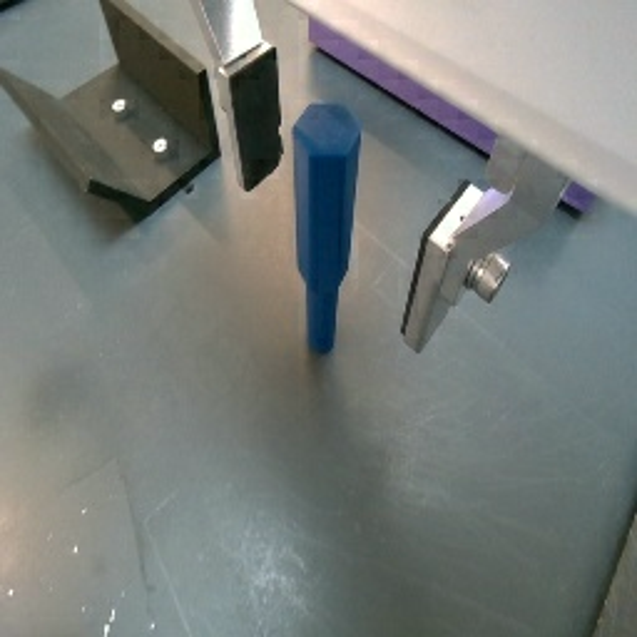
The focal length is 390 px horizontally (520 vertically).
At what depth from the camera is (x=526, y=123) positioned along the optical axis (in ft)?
0.212

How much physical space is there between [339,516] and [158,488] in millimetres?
83

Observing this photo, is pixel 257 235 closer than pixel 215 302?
No

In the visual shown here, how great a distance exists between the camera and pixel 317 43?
31.8cm

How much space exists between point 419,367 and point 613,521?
9.6 centimetres

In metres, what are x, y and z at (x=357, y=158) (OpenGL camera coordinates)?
(0.015, 0.040, -0.130)

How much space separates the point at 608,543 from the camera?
165mm

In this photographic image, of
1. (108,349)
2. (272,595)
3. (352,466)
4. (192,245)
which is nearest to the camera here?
(272,595)

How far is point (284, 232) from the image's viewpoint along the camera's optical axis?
0.240 metres

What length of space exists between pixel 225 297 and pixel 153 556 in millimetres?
104

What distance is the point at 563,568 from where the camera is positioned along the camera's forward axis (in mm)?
162

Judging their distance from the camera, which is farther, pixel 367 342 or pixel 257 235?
pixel 257 235

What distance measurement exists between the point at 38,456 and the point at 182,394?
6.9cm

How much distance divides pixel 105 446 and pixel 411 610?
148mm

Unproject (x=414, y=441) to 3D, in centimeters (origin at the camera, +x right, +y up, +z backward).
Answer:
(4.9, -4.4, -18.5)

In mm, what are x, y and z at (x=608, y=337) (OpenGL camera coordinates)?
(161, -8, -208)

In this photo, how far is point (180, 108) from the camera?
0.263 m

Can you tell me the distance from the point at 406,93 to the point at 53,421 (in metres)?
0.272

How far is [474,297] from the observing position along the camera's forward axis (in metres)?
0.219

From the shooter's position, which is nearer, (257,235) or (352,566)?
(352,566)

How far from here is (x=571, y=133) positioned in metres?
0.060

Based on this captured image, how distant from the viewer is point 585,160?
0.060 m

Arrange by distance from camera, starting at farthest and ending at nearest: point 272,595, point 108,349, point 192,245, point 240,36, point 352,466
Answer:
point 192,245 > point 108,349 > point 352,466 > point 272,595 > point 240,36
